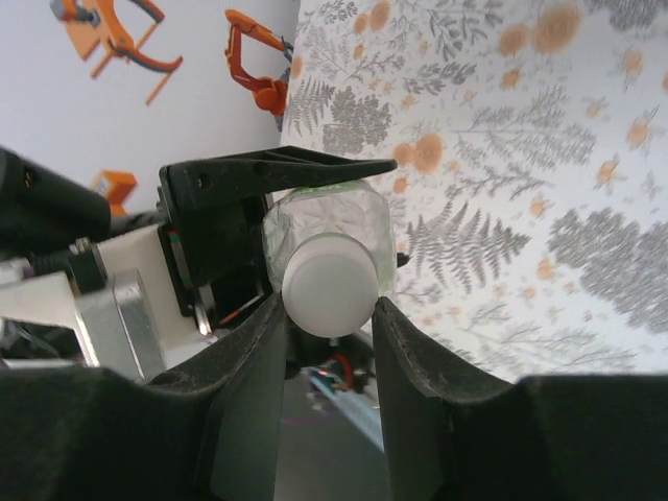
**Question:** Measured side to side, is the bottle larger than 28 millimetres? Answer yes or no.
**Answer:** Yes

**Question:** is the white cap thinner than 20 millimetres across
Answer yes or no.
**Answer:** No

**Question:** I'd like the distance from the camera to the white cap. Report lengths in millimeters. A rough figure will do.
**Answer:** 140 millimetres

